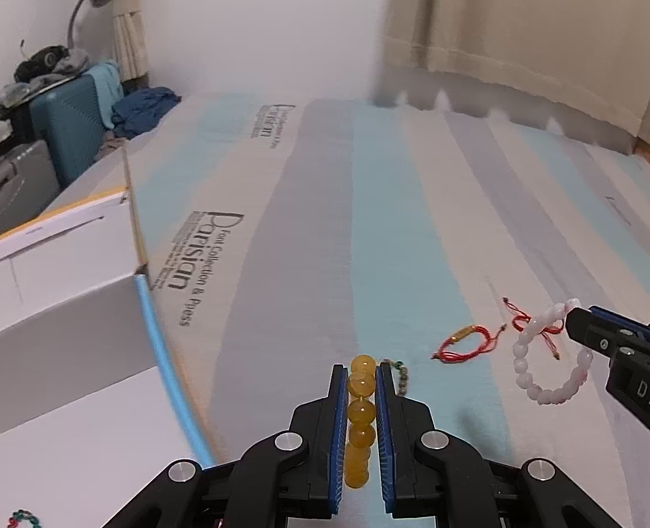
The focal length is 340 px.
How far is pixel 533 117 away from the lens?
1.08 metres

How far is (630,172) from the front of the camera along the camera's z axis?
0.90 meters

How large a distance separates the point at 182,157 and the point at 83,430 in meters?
0.69

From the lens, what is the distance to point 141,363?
12.49 inches

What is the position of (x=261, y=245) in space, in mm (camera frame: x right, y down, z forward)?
(-95, -29, 511)

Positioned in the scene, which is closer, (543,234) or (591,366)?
(591,366)

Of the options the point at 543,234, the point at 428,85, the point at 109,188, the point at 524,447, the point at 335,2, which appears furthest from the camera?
the point at 428,85

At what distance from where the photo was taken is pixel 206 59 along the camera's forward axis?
1.02 m

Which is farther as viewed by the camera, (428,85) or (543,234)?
(428,85)

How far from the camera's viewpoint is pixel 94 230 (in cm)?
43.2

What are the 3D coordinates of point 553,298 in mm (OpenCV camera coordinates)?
(345, 45, 436)

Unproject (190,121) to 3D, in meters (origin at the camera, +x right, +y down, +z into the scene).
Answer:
(-0.422, -0.446, 0.944)

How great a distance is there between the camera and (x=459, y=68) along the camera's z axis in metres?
0.90

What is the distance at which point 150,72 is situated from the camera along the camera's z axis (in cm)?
103.1

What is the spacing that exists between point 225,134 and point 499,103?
972mm

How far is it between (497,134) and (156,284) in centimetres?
106.2

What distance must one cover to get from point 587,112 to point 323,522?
144.3 centimetres

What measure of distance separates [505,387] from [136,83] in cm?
141.5

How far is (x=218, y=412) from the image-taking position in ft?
0.96

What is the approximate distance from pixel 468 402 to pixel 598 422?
0.576 ft

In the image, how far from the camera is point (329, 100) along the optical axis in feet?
3.50

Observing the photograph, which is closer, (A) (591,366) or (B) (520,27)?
(A) (591,366)

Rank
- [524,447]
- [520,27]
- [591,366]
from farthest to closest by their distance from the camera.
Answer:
[520,27]
[591,366]
[524,447]
